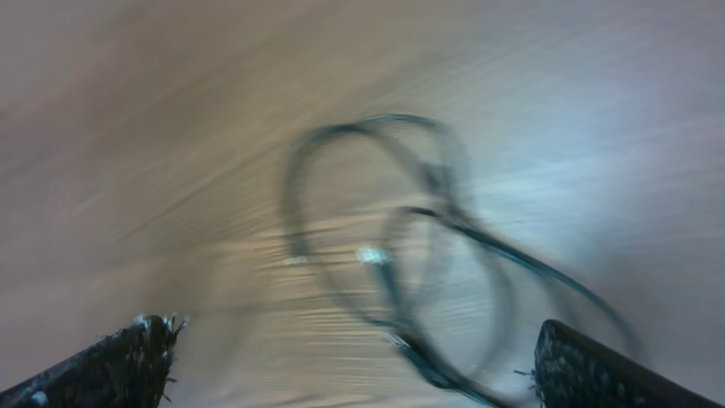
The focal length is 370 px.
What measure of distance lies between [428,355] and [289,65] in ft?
1.01

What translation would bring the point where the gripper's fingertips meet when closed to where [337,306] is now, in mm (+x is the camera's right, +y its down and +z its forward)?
(-20, 62, 245)

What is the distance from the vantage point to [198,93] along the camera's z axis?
1.479 ft

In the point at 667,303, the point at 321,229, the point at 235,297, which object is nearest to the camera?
the point at 667,303

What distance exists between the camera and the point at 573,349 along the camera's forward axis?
77 millimetres

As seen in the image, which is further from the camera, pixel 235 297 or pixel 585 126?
pixel 235 297

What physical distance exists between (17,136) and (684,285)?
100.1cm

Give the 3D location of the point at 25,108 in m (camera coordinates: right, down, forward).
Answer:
(-0.636, -0.179, 0.694)

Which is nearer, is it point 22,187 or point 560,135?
point 560,135

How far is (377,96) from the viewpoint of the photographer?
331mm

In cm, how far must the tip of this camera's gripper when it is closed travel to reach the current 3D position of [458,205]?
21.4

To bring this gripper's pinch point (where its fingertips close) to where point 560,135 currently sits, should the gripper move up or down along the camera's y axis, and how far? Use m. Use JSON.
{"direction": "up", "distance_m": 0.082}

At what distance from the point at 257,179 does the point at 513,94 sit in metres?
0.26

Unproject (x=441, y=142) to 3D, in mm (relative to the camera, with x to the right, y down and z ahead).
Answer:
(67, -49, 300)

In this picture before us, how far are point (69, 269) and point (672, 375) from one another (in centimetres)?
74.5

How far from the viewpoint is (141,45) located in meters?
0.52

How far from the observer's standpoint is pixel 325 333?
0.34 metres

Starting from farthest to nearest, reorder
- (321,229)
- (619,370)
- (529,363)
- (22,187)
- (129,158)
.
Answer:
(22,187)
(129,158)
(321,229)
(529,363)
(619,370)

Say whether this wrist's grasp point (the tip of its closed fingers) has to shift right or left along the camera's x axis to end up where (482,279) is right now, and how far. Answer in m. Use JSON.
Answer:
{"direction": "right", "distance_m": 0.094}

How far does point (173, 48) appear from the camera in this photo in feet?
1.58

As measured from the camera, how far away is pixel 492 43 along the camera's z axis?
0.935ft

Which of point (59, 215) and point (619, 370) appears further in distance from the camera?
point (59, 215)

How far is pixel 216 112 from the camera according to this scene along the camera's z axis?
1.420 feet

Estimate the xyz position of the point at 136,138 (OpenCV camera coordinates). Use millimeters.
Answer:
(-312, -88, 510)

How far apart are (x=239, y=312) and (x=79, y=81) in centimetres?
50.0

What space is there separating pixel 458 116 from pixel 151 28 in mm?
461

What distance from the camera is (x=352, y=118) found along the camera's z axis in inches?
13.47
